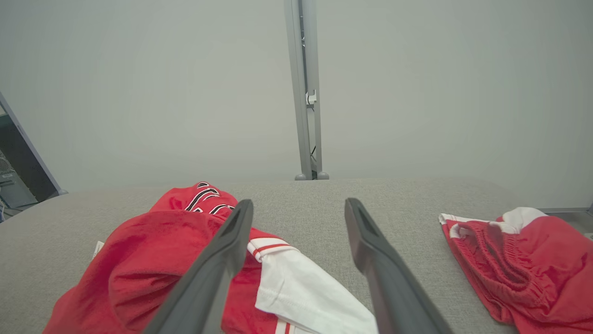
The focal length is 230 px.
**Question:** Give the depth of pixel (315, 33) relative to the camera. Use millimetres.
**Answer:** 583 mm

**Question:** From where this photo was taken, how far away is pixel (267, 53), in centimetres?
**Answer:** 61.3 cm

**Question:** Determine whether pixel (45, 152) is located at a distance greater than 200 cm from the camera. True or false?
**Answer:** false

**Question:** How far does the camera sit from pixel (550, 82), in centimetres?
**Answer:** 56.4 cm

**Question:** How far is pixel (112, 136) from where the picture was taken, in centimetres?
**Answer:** 75.0 cm

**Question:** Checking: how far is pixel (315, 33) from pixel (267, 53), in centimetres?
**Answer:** 13.6 cm

